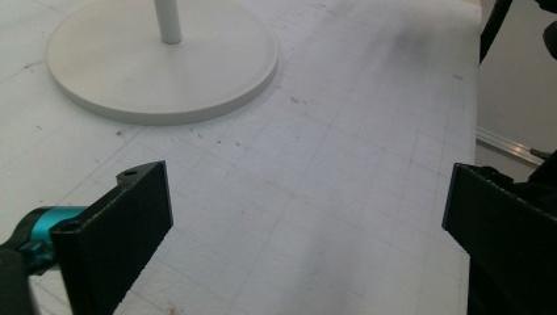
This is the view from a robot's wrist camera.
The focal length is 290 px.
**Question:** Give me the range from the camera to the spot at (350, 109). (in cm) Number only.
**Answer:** 26.2

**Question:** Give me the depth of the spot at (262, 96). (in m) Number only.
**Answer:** 0.259

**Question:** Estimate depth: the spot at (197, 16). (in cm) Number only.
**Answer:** 31.0

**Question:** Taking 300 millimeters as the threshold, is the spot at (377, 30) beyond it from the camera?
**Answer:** Yes

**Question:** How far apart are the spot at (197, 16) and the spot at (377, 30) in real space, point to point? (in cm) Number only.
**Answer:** 22.1

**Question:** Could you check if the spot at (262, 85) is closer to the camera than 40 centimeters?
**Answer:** Yes

